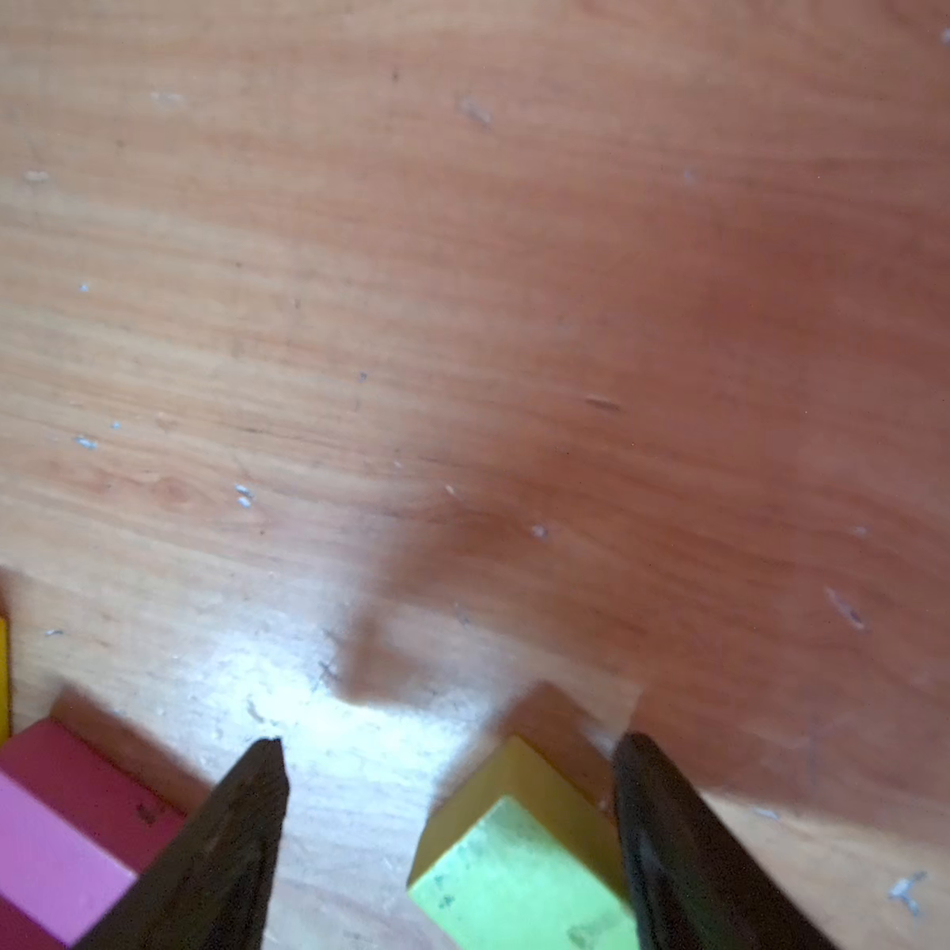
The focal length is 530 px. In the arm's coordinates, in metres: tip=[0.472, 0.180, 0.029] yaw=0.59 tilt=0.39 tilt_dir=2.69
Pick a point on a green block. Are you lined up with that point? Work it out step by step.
Green block: pixel (519, 872)
Going straight down, the gripper lands at: (468, 735)
Gap right in the image ≈ 0.012 m
Gap up in the image ≈ -0.013 m
Image right, in the arm's axes = (cos(yaw), sin(yaw)) = (cos(0.59), sin(0.59)) = (0.831, 0.556)
Image up, in the arm's axes = (-sin(yaw), cos(yaw)) = (-0.556, 0.831)
Move = gap right * image right + gap up * image up = 0.012 * (0.831, 0.556) + (-0.013) * (-0.556, 0.831) = (0.017, -0.004) m
Goal = tip + move = (0.472, 0.180) + (0.017, -0.004) = (0.489, 0.176) m
Length of the move = sqrt(0.017^2 + (-0.004)^2) = 0.017 m
Lined up (within 0.02 m)? 0.017 < 0.02, so yes
